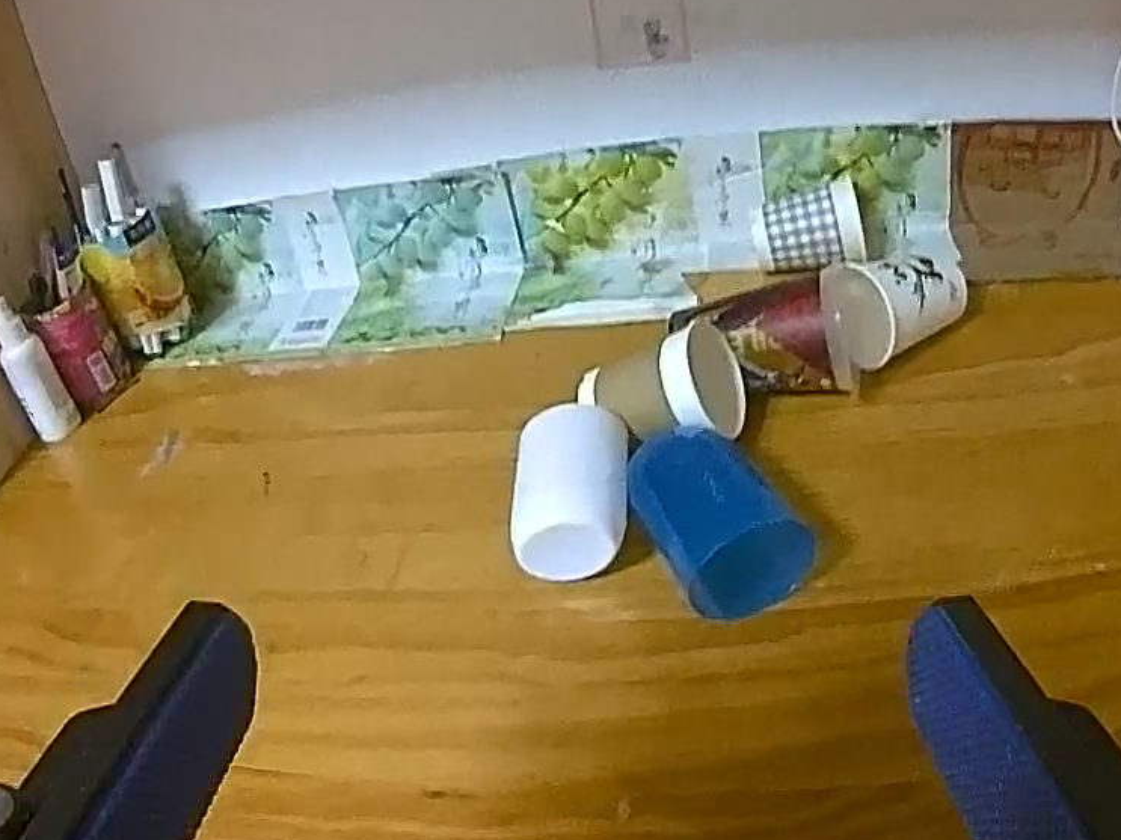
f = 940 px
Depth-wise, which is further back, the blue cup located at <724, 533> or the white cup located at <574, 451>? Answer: white cup
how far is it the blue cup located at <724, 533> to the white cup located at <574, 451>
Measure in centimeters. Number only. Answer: 11
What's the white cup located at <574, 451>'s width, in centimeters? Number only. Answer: 6
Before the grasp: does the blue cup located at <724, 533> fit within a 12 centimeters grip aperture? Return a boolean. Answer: true
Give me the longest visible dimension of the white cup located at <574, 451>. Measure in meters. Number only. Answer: 0.10
